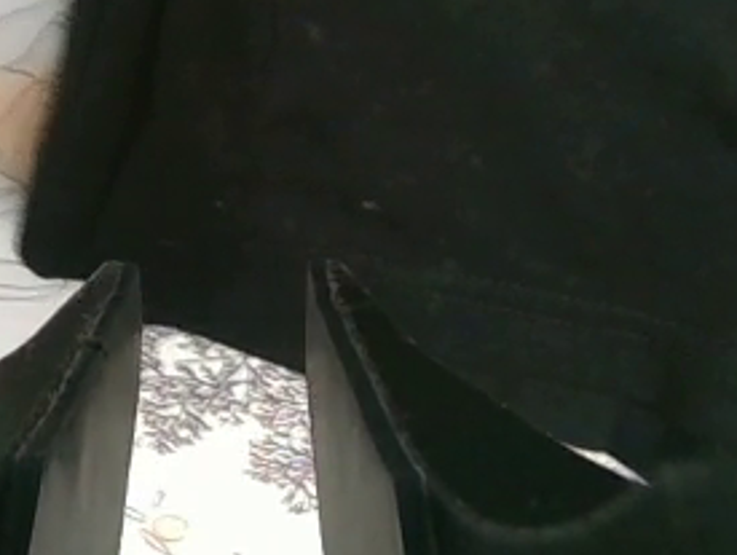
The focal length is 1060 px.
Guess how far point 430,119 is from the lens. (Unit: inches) It's roughly 6.8 inches from the lens.
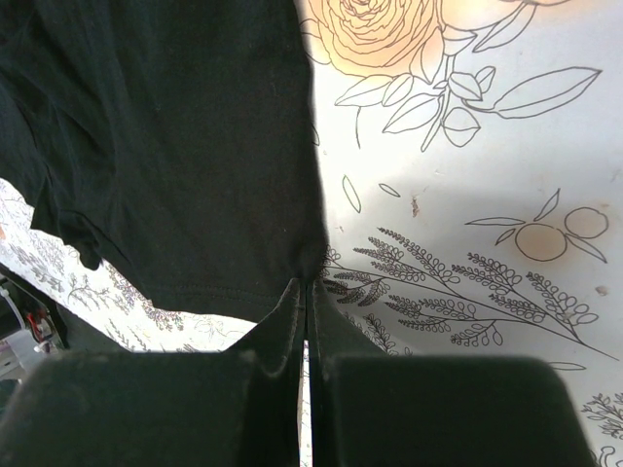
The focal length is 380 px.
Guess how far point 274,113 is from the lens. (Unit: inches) It's roughly 5.0 inches from the lens.
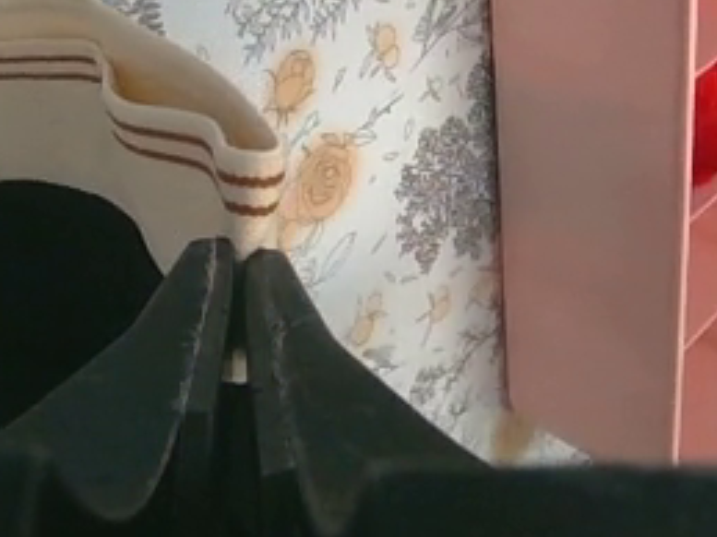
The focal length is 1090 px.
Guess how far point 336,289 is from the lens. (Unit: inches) It's roughly 15.1 inches from the lens.
